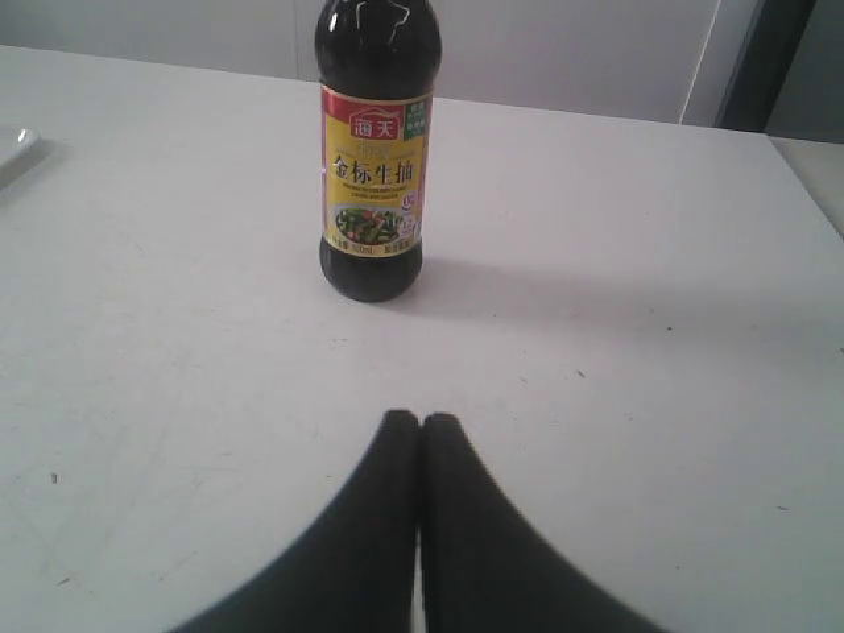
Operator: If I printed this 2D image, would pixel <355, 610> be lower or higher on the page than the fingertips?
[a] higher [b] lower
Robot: [b] lower
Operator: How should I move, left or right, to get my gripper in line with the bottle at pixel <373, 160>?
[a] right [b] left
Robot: [b] left
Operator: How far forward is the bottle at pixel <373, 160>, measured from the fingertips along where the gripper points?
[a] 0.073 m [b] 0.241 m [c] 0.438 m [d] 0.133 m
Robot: [b] 0.241 m
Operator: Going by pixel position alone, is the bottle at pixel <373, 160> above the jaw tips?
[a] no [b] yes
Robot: [b] yes
